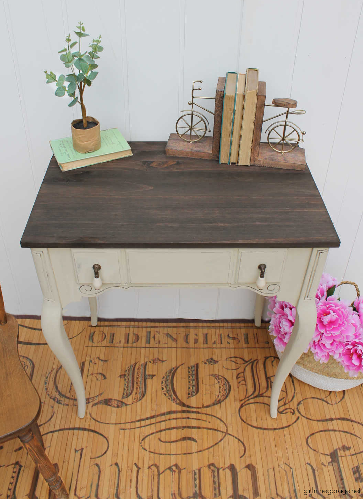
How far from the camera would you say the spot at (x=152, y=57) is?

1.59 m

How much distance separates the camera from the wooden bookend @ (x=204, y=143)?

1.64 m

The burlap pot cover is less than 0.7 m from camera, true? Reply YES or NO.

NO

Of the green vintage book @ (x=99, y=156) and the spot at (x=90, y=329), is the latter farther from the camera? Reply YES or NO.

YES

which is nearer, the brass bicycle bookend @ (x=198, y=127) or the spot at (x=273, y=242)

The spot at (x=273, y=242)

What distance separates the antique hardcover book @ (x=249, y=115) from the camera?

1.52 m

